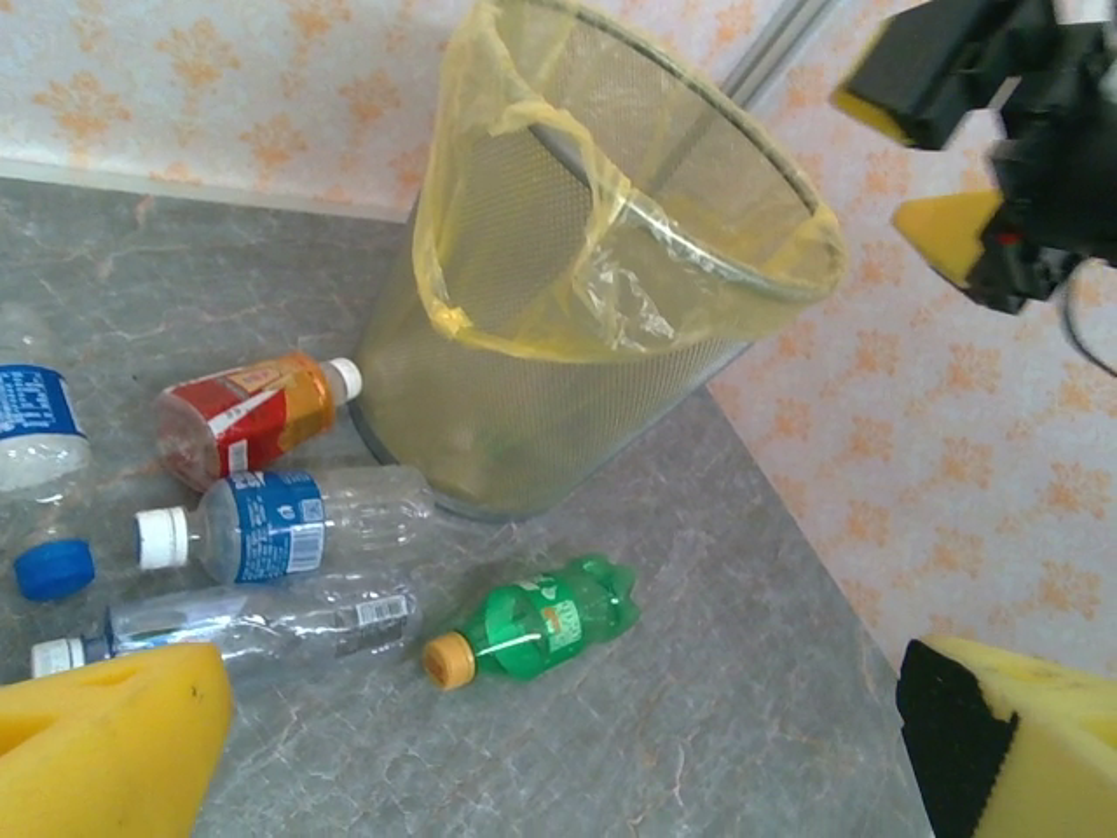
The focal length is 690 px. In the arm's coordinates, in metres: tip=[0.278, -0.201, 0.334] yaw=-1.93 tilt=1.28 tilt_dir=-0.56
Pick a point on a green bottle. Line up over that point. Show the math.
Green bottle: at (543, 625)
Where the gripper would land: below the image
Gap right in the image ≈ 0.152 m
Gap up in the image ≈ 0.162 m
Image right, in the arm's axes = (cos(yaw), sin(yaw)) = (cos(-1.93), sin(-1.93)) = (-0.352, -0.936)
Image up, in the arm's axes = (-sin(yaw), cos(yaw)) = (0.936, -0.352)
Move = gap right · image right + gap up · image up = 0.152 · (-0.352, -0.936) + 0.162 · (0.936, -0.352) = (0.098, -0.199) m
New position = tip + move = (0.278, -0.201) + (0.098, -0.199) = (0.376, -0.400) m
Length of the move = √(0.098² + (-0.199)²) = 0.222 m
Lined up before moving (within 0.02 m)? 0.222 ≥ 0.02, so no
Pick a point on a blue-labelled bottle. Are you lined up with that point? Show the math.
Blue-labelled bottle: at (288, 521)
Where the gripper would land: below the image
Gap right in the image ≈ -0.009 m
Gap up in the image ≈ 0.178 m
Image right, in the arm's axes = (cos(yaw), sin(yaw)) = (cos(-1.93), sin(-1.93)) = (-0.352, -0.936)
Image up, in the arm's axes = (-sin(yaw), cos(yaw)) = (0.936, -0.352)
Move = gap right · image right + gap up · image up = -0.009 · (-0.352, -0.936) + 0.178 · (0.936, -0.352) = (0.170, -0.054) m
New position = tip + move = (0.278, -0.201) + (0.170, -0.054) = (0.448, -0.255) m
Length of the move = √(0.170² + (-0.054)²) = 0.178 m
Lined up (within 0.02 m)? 0.178 ≥ 0.02, so no
